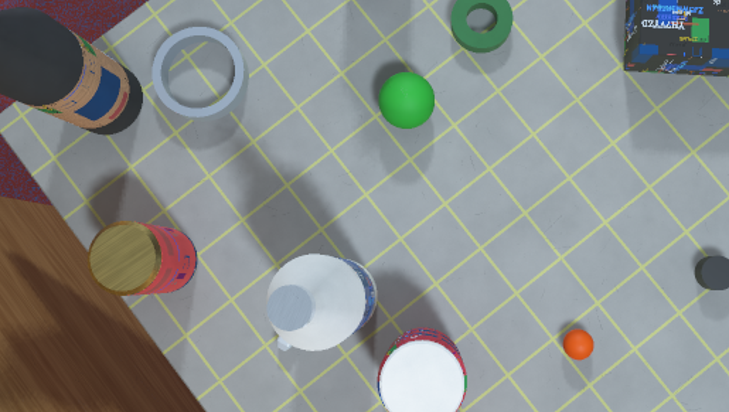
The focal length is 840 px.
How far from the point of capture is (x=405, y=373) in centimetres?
70.0

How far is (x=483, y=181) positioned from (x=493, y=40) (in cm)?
14.4

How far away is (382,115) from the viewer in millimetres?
831

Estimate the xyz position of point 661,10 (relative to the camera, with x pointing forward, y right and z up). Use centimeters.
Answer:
(78.1, 28.4, 18.7)

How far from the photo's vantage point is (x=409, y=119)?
32.05 inches

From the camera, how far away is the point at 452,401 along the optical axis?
69.5 cm

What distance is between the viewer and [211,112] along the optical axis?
2.796 ft

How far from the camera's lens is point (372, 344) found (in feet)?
2.769

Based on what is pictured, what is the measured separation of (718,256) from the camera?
802 millimetres

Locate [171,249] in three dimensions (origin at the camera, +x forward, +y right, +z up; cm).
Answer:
(78.0, -17.7, -4.0)

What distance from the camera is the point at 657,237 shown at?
0.830 metres

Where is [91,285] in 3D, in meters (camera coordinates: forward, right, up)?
(1.165, -0.372, -0.108)

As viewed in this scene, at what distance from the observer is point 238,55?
85.5 cm
